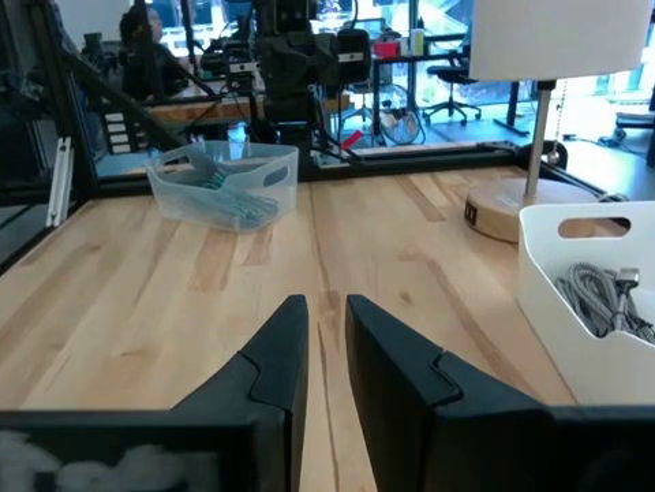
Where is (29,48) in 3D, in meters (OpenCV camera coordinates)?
(-0.453, -0.300, 0.632)

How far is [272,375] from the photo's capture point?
0.066 metres

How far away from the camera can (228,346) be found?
1.182 feet

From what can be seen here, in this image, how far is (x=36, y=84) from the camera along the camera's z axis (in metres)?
0.649

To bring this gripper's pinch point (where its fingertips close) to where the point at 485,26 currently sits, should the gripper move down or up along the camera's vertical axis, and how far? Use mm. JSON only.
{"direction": "up", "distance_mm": 235}

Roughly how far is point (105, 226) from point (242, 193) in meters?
0.221

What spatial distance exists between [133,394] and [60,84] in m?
0.544

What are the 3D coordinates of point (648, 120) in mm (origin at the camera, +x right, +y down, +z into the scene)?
(2550, -994, 3710)

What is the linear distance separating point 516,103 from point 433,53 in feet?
3.016

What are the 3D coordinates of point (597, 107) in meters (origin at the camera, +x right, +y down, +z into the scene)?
(2.410, -1.244, 4.148)

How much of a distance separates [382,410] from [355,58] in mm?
550

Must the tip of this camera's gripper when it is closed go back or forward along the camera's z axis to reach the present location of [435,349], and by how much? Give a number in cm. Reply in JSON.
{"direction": "back", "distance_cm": 3.2}

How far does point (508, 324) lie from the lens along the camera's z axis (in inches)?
14.79

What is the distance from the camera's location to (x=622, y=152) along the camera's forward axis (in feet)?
12.136

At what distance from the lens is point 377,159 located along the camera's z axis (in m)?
0.780

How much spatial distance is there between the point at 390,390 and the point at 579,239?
14.94 inches

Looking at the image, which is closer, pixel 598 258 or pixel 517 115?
pixel 598 258

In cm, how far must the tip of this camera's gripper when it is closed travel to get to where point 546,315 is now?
28.0

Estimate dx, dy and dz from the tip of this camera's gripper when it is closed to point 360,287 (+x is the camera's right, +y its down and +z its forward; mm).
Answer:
(29, 22, 325)

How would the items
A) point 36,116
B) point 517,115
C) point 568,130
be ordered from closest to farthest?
point 36,116 < point 568,130 < point 517,115

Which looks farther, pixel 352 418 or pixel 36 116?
pixel 36 116

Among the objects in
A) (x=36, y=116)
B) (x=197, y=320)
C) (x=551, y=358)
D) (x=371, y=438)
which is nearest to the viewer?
(x=371, y=438)

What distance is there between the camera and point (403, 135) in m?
3.742

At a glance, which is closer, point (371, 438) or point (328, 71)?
point (371, 438)

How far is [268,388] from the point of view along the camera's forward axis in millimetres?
62

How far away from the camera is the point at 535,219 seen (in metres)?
0.386

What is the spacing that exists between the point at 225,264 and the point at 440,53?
14.568 ft
